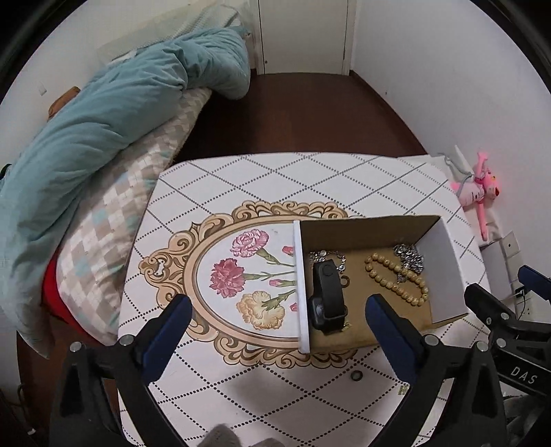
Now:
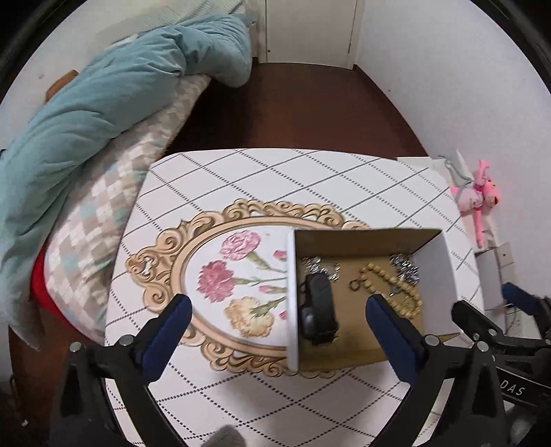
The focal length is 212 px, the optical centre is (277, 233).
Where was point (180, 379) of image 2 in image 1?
[193, 375]
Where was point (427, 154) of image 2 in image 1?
[426, 152]
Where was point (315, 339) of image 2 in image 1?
[325, 328]
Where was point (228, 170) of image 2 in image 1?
[234, 175]
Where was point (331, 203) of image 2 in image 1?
[334, 200]
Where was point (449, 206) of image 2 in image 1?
[449, 197]
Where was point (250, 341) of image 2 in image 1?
[262, 333]
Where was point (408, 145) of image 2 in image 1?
[407, 145]
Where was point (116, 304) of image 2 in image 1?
[129, 305]
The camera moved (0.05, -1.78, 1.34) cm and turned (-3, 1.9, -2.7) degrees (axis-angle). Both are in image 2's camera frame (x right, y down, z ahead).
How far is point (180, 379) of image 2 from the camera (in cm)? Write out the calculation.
Same point in image 1: (193, 375)
Lens distortion: too large to triangulate
Depth by eye ≈ 17.9 cm
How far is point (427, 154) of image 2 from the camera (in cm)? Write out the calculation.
Same point in image 1: (426, 152)
Lens distortion: too large to triangulate
Depth by eye ≈ 90.1 cm
